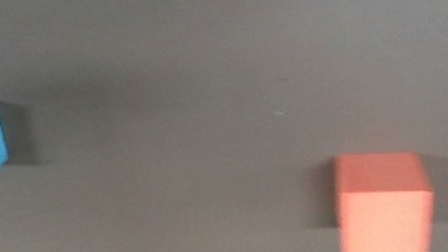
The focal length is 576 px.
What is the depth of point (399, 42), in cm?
43.2
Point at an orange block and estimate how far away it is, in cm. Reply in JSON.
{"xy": [382, 205], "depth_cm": 43.7}
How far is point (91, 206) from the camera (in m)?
0.547
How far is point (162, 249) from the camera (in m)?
0.559
